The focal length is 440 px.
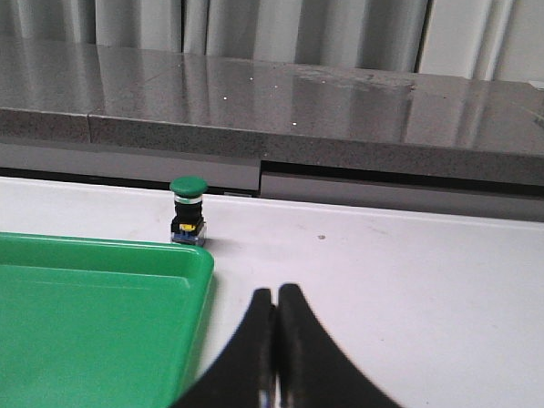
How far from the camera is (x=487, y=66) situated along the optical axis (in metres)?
1.129

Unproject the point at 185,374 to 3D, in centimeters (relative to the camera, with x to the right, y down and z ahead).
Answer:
(-6.1, 12.1, 32.2)

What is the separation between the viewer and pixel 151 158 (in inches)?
24.25

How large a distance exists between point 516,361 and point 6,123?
64.6 centimetres

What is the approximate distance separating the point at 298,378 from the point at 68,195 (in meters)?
0.592

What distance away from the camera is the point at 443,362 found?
14.58 inches

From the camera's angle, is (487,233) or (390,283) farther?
(487,233)

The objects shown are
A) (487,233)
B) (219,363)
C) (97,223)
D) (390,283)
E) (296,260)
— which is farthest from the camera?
(487,233)

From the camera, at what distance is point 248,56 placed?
3.883 ft

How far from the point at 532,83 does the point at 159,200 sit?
39.35 inches

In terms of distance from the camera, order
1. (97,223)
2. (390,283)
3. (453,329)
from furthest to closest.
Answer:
(97,223) → (390,283) → (453,329)

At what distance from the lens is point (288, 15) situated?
3.681ft

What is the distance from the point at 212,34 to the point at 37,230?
30.28 inches

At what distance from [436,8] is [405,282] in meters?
0.883

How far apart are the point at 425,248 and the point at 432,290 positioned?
0.281ft

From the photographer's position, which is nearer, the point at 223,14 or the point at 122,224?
the point at 122,224

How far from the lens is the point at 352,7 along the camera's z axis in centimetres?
111.7

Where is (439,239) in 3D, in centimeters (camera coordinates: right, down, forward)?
(20.9, 4.5, 55.5)

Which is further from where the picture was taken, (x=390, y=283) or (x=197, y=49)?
(x=197, y=49)

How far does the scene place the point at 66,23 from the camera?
114.3cm

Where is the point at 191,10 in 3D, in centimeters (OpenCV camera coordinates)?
(-19.7, -47.7, 110.4)

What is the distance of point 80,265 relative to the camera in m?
0.452

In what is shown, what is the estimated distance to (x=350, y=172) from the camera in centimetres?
61.9
